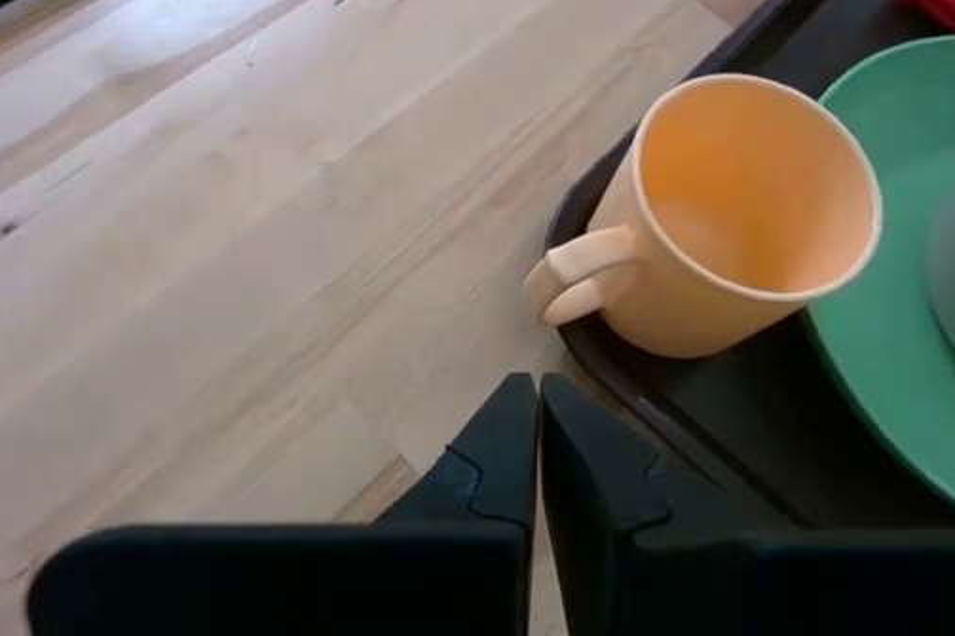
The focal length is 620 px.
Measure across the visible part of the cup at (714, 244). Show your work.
Actual span ≈ 11.2 cm
Endpoints: (640, 346), (818, 104)
Span in pixels = √((818 - 640)² + (346 - 104)²) = 300 px
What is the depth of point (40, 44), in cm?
30.3
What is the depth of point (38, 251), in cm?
26.5
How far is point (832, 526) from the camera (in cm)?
25.6
